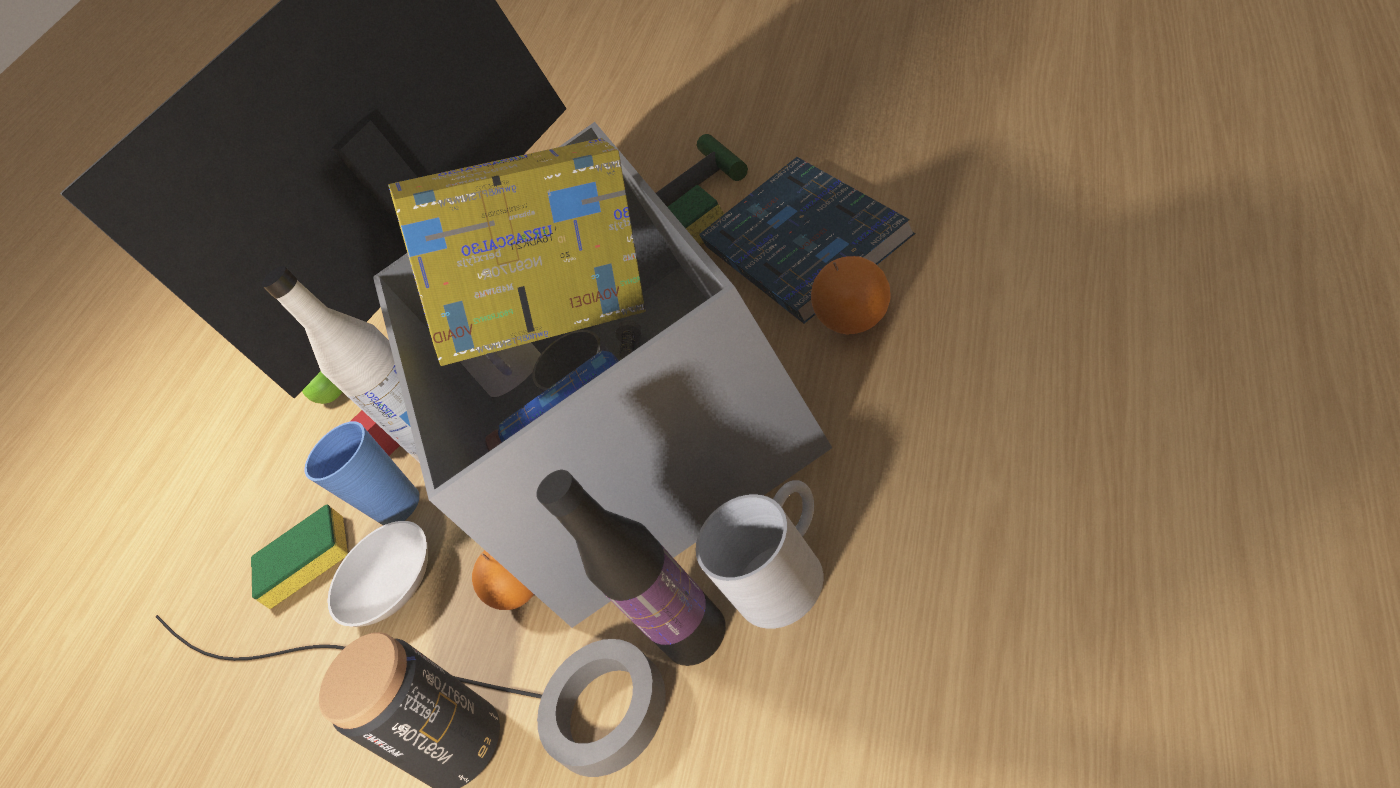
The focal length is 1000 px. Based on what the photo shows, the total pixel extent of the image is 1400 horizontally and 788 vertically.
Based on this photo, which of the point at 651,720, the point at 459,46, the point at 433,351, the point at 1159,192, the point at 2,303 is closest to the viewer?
the point at 651,720

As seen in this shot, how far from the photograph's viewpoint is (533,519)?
2.814 ft

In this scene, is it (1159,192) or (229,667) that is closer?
(1159,192)

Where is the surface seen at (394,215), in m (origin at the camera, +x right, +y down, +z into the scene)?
(-0.403, -0.235, 1.320)

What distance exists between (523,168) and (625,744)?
1.674 ft

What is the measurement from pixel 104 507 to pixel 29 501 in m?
0.245

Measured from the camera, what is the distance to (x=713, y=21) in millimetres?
1652

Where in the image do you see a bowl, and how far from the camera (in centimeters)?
(379,575), 112.2 centimeters

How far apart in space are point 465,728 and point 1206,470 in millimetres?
638

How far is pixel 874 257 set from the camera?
1.078 m

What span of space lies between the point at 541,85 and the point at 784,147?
1.267ft

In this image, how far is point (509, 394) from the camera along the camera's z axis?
48.55 inches

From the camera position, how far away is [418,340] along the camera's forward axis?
108.4 centimetres

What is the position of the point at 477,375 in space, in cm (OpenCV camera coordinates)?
(-23.8, -2.0, 106.9)

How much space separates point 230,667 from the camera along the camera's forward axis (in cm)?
114.5

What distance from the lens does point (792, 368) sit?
103.8cm

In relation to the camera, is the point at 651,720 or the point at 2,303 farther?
the point at 2,303

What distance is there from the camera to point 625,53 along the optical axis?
1.730 metres
